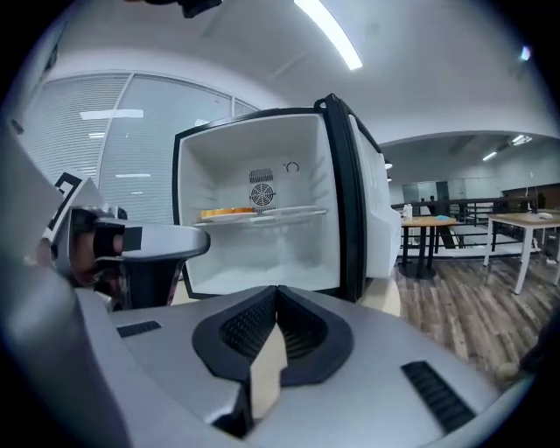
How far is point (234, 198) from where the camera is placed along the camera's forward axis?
48.0cm

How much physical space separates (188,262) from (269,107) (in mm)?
2116

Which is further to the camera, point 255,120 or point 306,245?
point 306,245

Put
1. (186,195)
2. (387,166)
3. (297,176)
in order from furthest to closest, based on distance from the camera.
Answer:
(387,166), (297,176), (186,195)

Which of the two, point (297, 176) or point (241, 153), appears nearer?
point (241, 153)

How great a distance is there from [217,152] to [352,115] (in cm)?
37.9

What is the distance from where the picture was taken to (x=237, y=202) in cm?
48.1

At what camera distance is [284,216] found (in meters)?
0.312

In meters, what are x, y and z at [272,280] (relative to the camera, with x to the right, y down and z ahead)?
(-0.019, 0.153, 0.333)

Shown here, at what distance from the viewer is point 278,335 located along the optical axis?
205 mm

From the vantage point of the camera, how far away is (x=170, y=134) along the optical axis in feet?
2.419

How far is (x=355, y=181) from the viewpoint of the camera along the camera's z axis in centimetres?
22.5

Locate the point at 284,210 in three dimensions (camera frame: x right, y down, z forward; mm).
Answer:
(12, -28, 301)

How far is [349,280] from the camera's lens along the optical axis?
248mm

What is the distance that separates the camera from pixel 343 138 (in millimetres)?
225

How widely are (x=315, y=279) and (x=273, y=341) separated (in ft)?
0.558

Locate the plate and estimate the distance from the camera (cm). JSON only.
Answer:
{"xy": [227, 217], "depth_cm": 29.7}

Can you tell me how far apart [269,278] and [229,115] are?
158.7 cm
